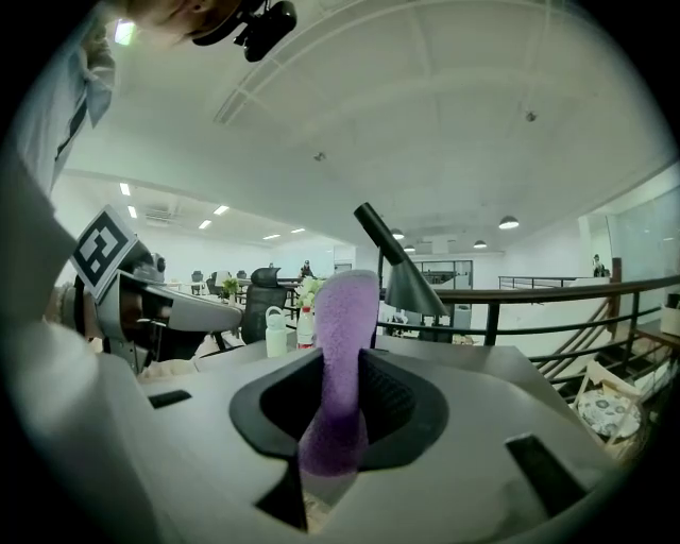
The spot at pixel [311, 162] — depth? (Unit: m) Digits only.
Answer: 2.86
Depth check: which is nearer the camera, the spot at pixel [343, 340] or the spot at pixel [291, 185]?
Answer: spot at pixel [343, 340]
distance from camera to the spot at pixel [344, 203]? (Unit: m) Digits only.
Answer: 4.10
Estimate depth: the spot at pixel [471, 177]. (Unit: m) Digits only.
Answer: 2.77
